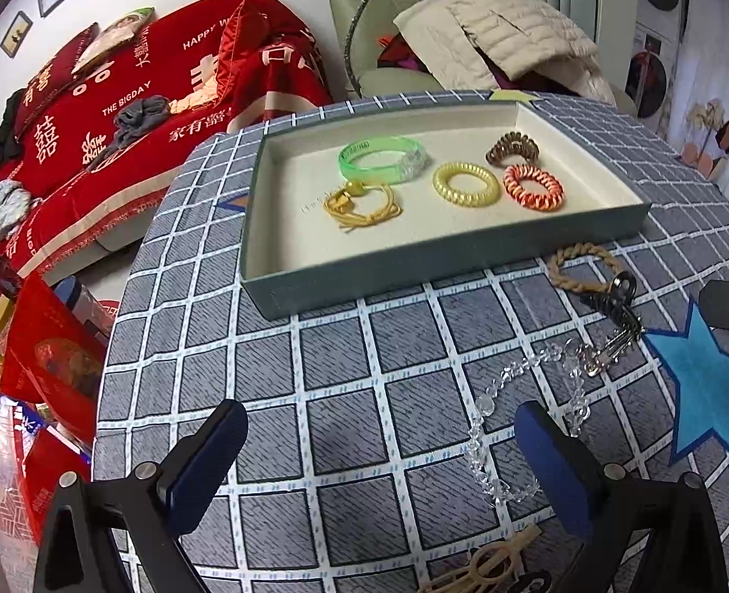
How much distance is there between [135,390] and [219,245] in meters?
0.13

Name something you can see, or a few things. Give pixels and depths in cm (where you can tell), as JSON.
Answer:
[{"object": "beige jacket", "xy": [502, 31]}, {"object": "brown coil tie", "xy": [513, 147]}, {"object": "beige clip", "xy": [481, 574], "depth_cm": 8.7}, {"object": "clear bead strand", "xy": [502, 423]}, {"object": "black clasp", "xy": [623, 287], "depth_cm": 14.7}, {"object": "green bangle", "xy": [381, 159]}]

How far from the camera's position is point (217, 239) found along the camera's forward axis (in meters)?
0.24

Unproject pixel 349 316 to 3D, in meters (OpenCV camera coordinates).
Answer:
(-0.008, 0.011, 0.180)

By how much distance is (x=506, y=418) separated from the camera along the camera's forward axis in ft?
0.43

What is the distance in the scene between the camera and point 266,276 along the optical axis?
158 millimetres

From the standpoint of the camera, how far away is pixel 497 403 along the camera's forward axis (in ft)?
0.45

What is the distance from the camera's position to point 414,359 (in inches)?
6.19

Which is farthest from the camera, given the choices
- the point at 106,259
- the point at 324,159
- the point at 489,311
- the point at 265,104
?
the point at 106,259

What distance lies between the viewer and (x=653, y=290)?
0.16 metres

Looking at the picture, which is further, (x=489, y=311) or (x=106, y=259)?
(x=106, y=259)

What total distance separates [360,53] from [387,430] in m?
1.15

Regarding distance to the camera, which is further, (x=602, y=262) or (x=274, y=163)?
(x=274, y=163)

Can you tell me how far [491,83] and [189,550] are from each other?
2.699ft

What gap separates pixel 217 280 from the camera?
213 millimetres

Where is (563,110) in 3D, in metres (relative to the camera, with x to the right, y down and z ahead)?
(0.306, -0.297, 0.370)

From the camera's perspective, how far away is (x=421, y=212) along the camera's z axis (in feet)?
0.73

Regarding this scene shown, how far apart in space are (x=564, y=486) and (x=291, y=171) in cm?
31.1
